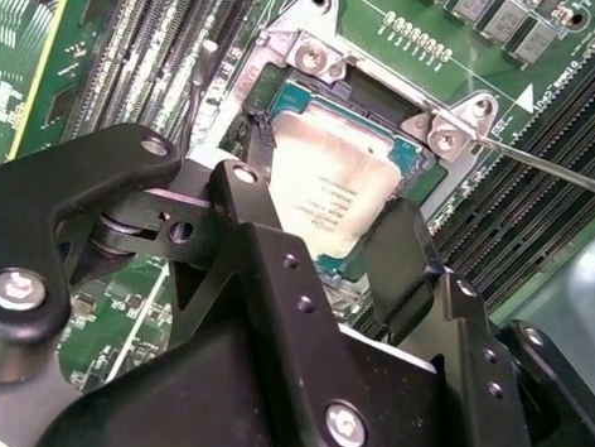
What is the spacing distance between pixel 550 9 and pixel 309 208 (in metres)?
0.087

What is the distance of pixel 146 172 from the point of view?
0.331ft

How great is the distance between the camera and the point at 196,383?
67 mm

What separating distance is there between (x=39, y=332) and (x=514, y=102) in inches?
5.41

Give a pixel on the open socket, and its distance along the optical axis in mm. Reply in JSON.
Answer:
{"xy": [304, 58], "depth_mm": 136}

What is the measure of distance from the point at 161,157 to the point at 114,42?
5.3cm

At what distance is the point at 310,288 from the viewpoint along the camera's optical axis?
0.279ft

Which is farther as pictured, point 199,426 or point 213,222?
point 213,222

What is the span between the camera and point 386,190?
15.5cm

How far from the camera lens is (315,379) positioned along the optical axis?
68 millimetres

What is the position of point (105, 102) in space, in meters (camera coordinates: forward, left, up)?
(0.147, 0.057, 0.036)

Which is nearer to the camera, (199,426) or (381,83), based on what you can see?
(199,426)

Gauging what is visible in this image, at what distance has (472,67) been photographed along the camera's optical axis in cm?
14.2

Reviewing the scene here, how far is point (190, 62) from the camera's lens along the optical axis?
0.142 meters

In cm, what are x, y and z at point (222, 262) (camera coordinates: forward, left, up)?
(9.7, 1.5, -0.7)

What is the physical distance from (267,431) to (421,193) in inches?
4.44

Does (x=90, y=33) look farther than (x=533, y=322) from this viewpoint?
No

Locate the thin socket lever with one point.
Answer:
(594,178)

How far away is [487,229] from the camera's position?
166 mm

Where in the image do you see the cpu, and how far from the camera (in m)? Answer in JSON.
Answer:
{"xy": [332, 191], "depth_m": 0.155}
